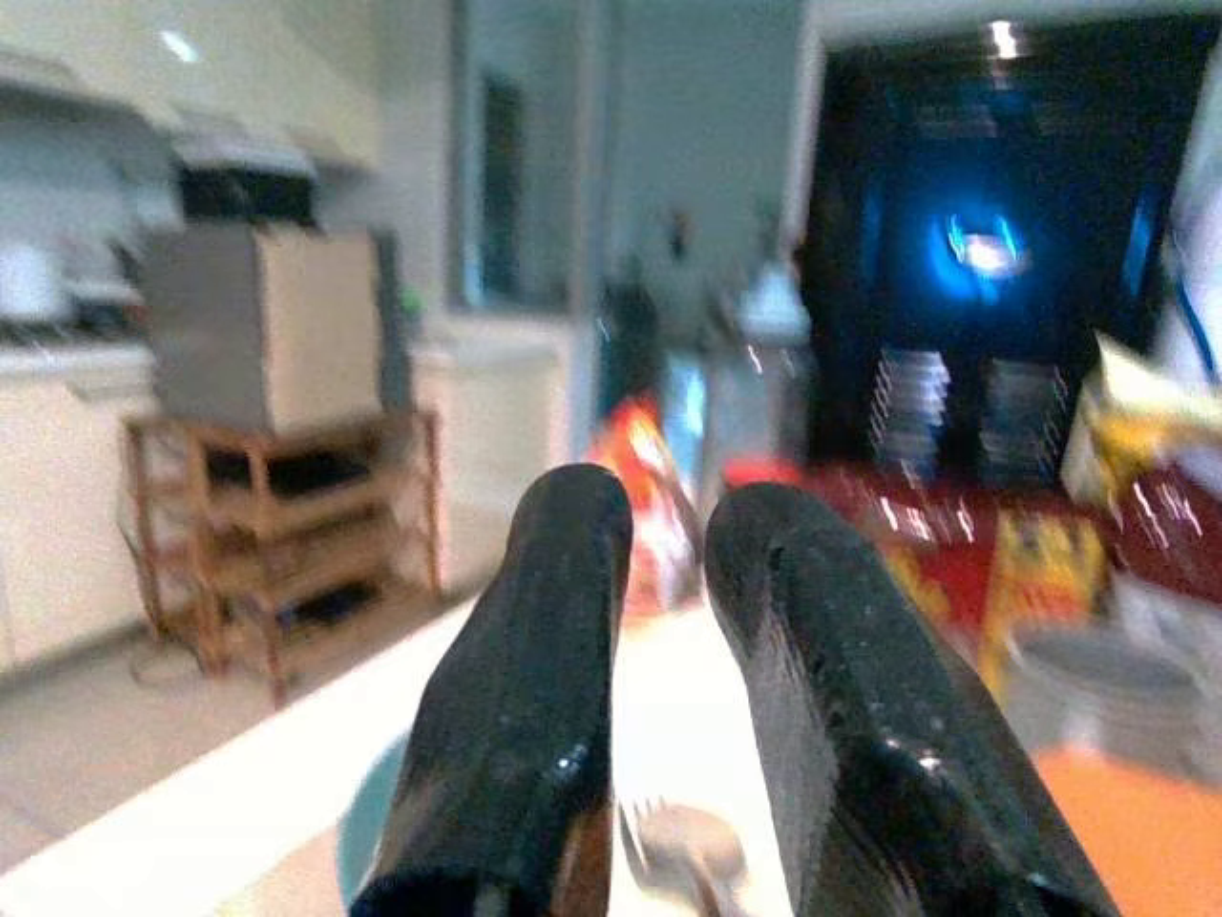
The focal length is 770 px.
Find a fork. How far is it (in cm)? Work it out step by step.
Position in the image: (680, 849)
Edge pixels: (627, 857), (743, 857)
Span in the image = 743 - 627 = 116 px
Real span ≈ 4.5 cm
Distance from the camera = focal length * real span / span in the image = 770 * 4.5 / 116 = 29.9 cm
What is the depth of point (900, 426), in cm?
64.2
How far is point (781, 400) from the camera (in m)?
0.605
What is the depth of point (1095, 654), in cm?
37.6
